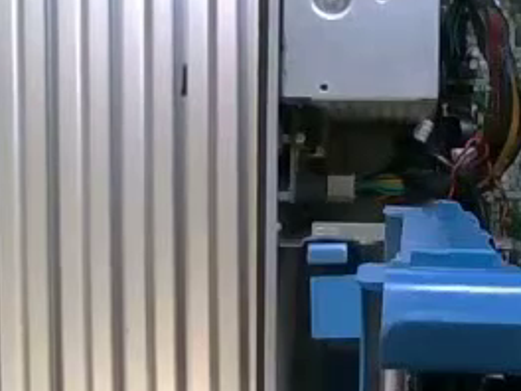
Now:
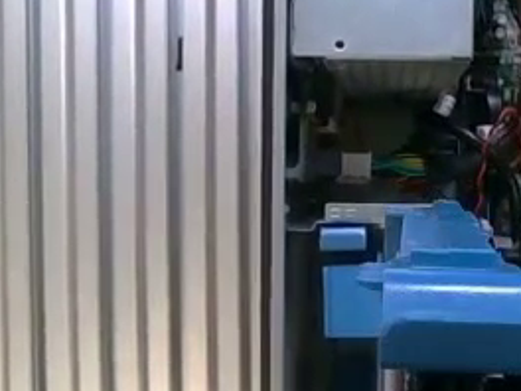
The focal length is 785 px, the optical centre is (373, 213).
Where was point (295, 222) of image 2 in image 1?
[285, 238]
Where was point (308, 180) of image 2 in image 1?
[298, 202]
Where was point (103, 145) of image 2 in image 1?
[115, 163]
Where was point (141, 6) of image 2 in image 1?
[149, 38]
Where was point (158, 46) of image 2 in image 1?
[165, 74]
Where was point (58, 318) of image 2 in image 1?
[73, 321]
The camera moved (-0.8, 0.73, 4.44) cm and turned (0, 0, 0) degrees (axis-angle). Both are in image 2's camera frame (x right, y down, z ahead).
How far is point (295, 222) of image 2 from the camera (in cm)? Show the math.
Match in image 1: (285, 238)
Lens distortion: small
With the camera's turn undone = (285, 238) rotated by (0, 0, 0) degrees = (285, 238)
Shift in y = 238 - 222 = 16 px
Pixels from centre = 238 - 213 = 25 px
Depth = (focal length * move down - pixels from centre * move ahead) / shift = (785 * 0.73 - 25 * 4.44) / 16 = (573.05 - 111) / 16 = 462.05 / 16 = 28.9 cm
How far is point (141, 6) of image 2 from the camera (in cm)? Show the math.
Match in image 1: (149, 38)
Lens distortion: small
With the camera's turn undone = (149, 38) rotated by (0, 0, 0) degrees = (149, 38)
Shift in y = 38 - 6 = 32 px
Pixels from centre = 38 - 213 = -175 px
Depth = (focal length * move down - pixels from centre * move ahead) / shift = (785 * 0.73 - (-175) * 4.44) / 32 = (573.05 - (-777)) / 32 = 1350.05 / 32 = 42.2 cm
